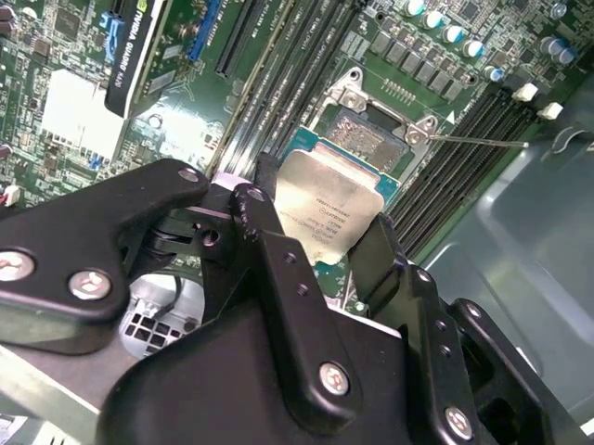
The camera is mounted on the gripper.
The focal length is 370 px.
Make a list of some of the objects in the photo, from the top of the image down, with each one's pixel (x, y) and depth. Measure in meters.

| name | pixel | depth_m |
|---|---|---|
| blue capacitor | [431, 19] | 0.195 |
| blue capacitor | [452, 33] | 0.198 |
| black RAM slot | [236, 35] | 0.205 |
| blue capacitor | [552, 46] | 0.199 |
| blue capacitor | [472, 48] | 0.201 |
| blue capacitor | [566, 56] | 0.202 |
| black RAM slot | [285, 73] | 0.214 |
| blue capacitor | [491, 73] | 0.207 |
| green computer motherboard | [223, 83] | 0.219 |
| black RAM slot | [264, 91] | 0.219 |
| white plastic connector | [527, 92] | 0.201 |
| white plastic connector | [553, 109] | 0.206 |
| black RAM slot | [285, 129] | 0.230 |
| white plastic connector | [228, 181] | 0.124 |
| black RAM slot | [446, 184] | 0.247 |

